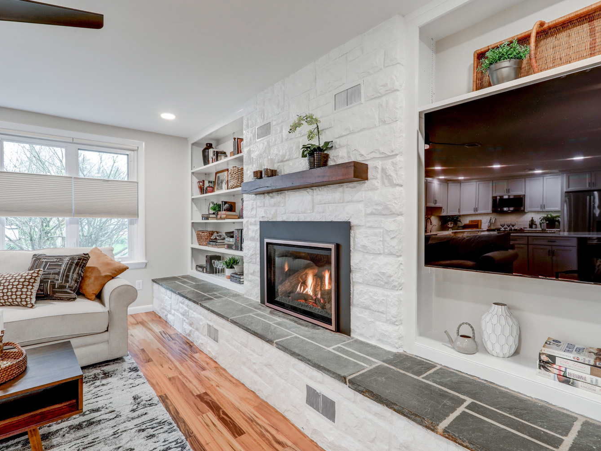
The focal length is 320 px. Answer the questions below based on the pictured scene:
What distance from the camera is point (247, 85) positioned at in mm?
2829

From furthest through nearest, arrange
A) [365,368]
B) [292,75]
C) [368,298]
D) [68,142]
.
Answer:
[68,142] > [292,75] > [368,298] > [365,368]

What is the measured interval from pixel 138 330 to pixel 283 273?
6.41 feet

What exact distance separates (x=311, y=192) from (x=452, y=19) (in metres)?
1.34

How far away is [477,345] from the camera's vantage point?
171 centimetres

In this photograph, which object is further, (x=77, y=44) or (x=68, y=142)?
(x=68, y=142)

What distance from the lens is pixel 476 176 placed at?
1.59 m

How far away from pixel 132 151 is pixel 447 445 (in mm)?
4515

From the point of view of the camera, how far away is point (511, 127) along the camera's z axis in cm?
146

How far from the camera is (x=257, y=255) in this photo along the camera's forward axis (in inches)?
118

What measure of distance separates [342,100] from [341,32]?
1.32 feet

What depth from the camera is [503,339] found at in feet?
5.18

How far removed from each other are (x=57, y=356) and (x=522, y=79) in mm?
2872

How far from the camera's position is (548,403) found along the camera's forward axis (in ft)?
4.40

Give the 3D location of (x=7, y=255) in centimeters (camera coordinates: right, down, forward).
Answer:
(-260, 27, 291)

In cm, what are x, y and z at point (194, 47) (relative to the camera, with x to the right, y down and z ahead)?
(-73, -122, 221)

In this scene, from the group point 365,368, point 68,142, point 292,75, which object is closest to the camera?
point 365,368

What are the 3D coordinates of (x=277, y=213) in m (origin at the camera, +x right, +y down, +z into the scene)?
(-0.20, -0.11, 2.77)

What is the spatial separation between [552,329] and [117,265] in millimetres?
3399

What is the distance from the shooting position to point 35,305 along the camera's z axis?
257cm

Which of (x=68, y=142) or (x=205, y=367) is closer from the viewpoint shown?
(x=205, y=367)

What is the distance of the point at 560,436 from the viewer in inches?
44.2

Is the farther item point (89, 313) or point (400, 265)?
point (89, 313)
